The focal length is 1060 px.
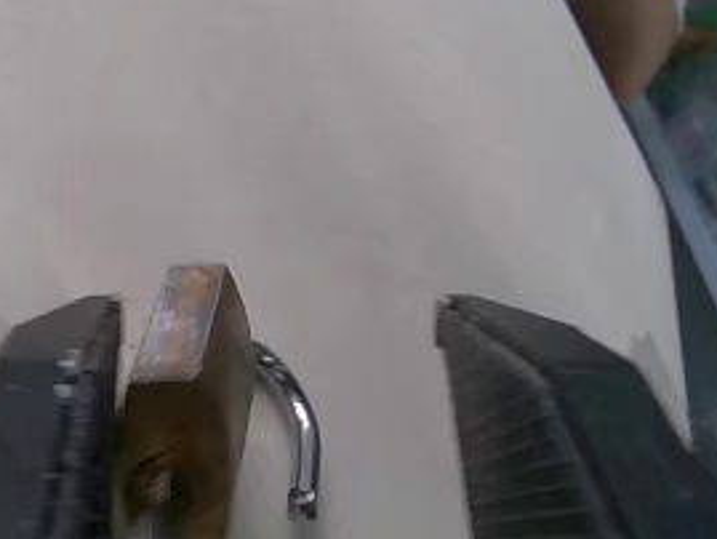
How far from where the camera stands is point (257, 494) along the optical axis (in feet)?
0.397

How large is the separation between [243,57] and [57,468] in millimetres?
112

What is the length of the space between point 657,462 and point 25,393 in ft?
0.156

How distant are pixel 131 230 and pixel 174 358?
0.079 feet

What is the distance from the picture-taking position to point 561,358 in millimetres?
85

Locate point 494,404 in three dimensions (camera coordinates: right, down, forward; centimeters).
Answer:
(1.1, 1.1, 9.1)

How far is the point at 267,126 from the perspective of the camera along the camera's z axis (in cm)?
17.0

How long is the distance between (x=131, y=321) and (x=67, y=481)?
4.4 centimetres

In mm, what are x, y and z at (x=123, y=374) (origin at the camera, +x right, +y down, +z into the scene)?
(-26, 12, 112)

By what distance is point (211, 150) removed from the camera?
0.150 m

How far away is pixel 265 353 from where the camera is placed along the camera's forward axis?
0.135m

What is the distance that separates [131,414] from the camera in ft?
0.338

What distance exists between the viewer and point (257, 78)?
6.87 inches

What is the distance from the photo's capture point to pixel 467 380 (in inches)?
3.97

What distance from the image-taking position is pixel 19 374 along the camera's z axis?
86 millimetres

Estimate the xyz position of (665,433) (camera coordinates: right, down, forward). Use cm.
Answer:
(2.1, 1.1, 7.8)
